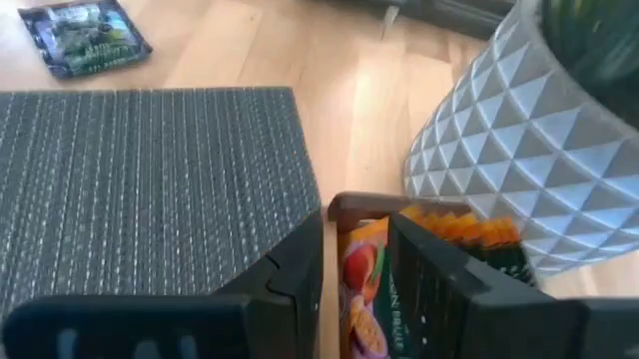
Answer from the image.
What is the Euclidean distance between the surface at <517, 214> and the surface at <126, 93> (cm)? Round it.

approx. 25 centimeters

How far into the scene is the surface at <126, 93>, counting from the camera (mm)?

approx. 221 millimeters

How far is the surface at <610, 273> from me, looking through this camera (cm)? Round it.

approx. 24 centimeters

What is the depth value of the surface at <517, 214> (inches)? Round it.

approx. 6 inches

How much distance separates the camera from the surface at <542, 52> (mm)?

approx. 124 millimeters

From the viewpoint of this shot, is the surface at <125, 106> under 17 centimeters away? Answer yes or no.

no

